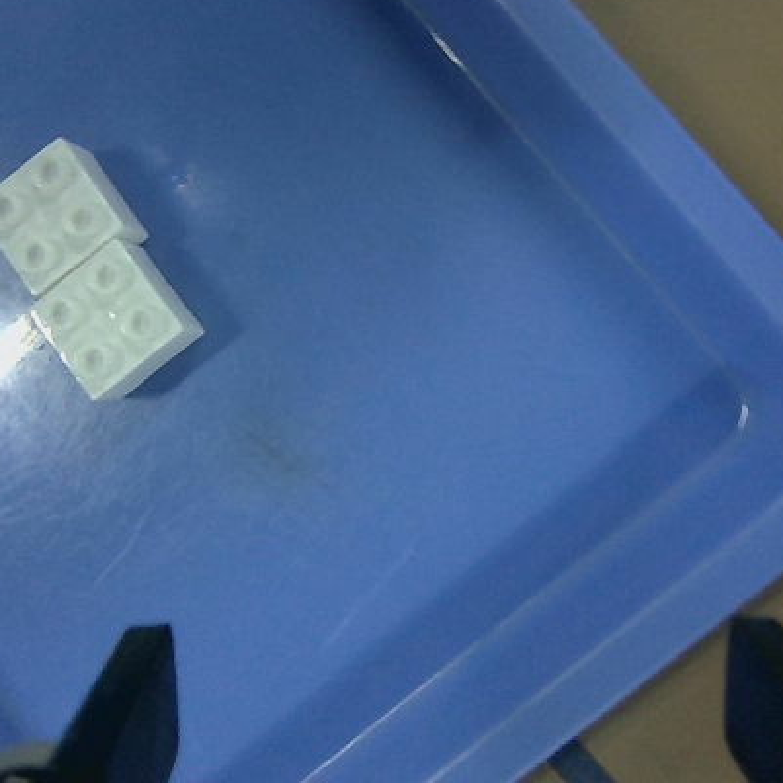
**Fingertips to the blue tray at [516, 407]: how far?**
The blue tray at [516, 407] is 0.098 m away.

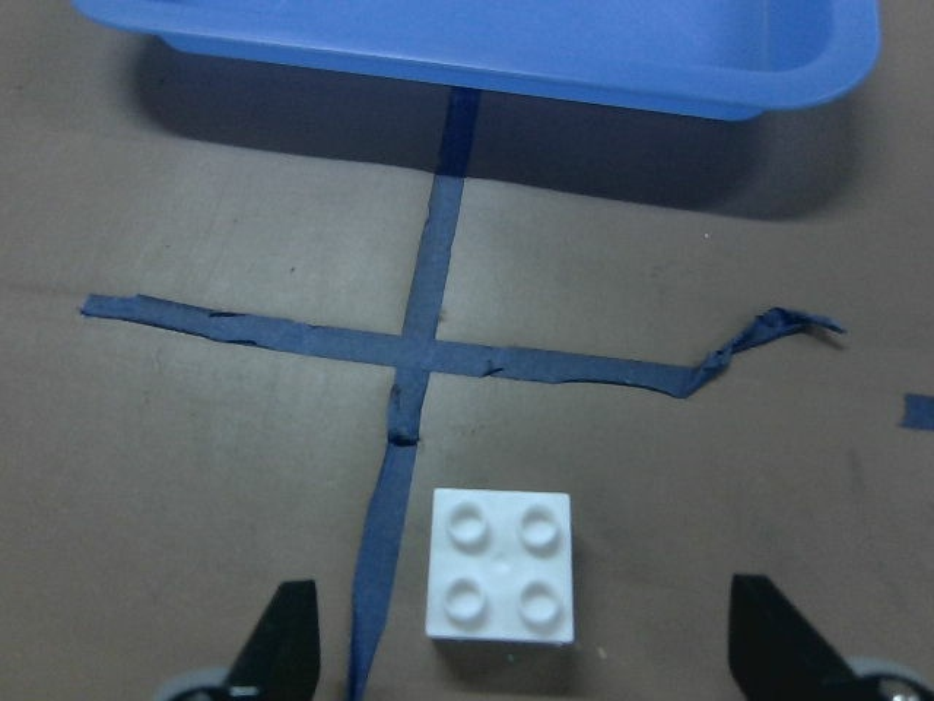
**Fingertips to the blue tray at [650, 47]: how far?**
The blue tray at [650, 47] is 0.195 m away.

